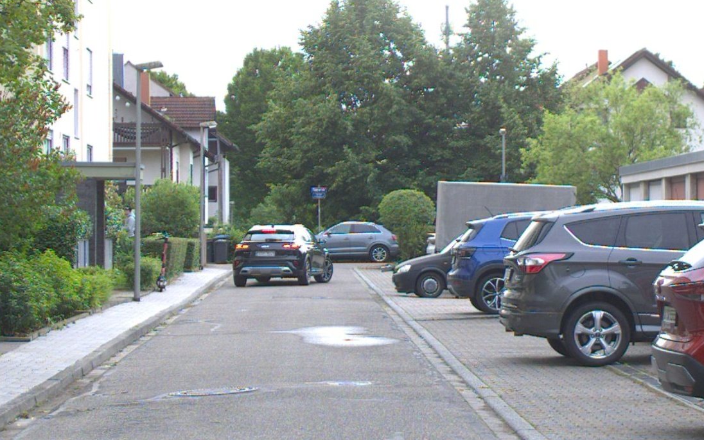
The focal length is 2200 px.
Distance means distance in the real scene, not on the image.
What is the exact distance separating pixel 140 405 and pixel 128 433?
8.65 feet

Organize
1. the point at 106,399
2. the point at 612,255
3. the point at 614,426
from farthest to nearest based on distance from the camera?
the point at 612,255 > the point at 106,399 > the point at 614,426

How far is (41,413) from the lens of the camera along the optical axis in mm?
17812

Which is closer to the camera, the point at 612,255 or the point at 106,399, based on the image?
the point at 106,399

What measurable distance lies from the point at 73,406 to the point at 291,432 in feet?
12.3

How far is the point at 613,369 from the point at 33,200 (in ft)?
32.5

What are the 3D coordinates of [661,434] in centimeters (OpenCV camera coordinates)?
(219, 150, 1555)

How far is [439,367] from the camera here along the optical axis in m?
22.2

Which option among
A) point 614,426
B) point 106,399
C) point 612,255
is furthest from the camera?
point 612,255

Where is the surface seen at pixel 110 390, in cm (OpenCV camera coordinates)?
(-222, 156, 2015)

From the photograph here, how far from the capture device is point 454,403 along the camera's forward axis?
18167 millimetres

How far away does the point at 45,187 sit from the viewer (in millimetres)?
27862

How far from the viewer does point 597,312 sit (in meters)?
23.0

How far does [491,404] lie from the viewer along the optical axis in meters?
18.1

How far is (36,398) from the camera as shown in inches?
713

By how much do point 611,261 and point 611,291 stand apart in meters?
0.31

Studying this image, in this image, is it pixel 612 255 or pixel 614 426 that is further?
pixel 612 255

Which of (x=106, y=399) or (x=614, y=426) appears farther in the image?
(x=106, y=399)

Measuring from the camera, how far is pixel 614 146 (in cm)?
7176

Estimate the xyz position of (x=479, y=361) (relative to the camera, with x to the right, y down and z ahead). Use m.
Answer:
(1.36, 1.50, 23.58)

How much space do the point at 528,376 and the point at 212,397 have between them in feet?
12.7

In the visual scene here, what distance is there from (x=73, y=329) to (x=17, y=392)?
954 cm

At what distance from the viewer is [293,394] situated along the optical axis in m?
18.7
